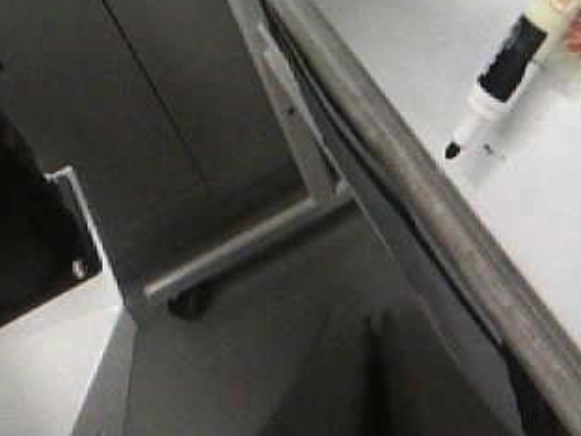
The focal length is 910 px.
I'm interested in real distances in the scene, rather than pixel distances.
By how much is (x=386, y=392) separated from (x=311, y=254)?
1415 millimetres

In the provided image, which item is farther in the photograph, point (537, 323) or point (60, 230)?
point (60, 230)

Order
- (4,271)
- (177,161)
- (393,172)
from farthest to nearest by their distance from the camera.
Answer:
(177,161) > (4,271) > (393,172)

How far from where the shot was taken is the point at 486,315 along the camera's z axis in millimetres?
317

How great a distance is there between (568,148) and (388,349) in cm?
21.5

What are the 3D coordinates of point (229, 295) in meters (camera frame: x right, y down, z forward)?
(-0.097, 0.124, 1.523)

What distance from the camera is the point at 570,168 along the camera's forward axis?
293 millimetres

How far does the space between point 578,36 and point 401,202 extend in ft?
0.340

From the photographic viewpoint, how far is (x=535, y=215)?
1.005 ft

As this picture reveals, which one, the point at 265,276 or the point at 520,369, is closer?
the point at 520,369

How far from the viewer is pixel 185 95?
122.5 centimetres

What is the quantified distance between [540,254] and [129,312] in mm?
264

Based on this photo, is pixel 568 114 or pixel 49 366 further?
pixel 49 366

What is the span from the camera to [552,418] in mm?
295

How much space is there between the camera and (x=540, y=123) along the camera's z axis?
0.304m

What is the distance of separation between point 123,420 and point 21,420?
0.052m

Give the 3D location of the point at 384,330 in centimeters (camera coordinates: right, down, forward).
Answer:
(1.1, 1.2, 10.3)

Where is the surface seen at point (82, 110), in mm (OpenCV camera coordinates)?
(-264, -138, 1191)

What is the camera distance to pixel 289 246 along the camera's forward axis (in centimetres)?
151.5

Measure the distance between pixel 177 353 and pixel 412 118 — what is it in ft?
3.922

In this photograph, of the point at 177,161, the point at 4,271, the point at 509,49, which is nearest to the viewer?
the point at 509,49

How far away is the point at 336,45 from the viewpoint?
1.320ft

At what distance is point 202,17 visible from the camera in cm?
113.7
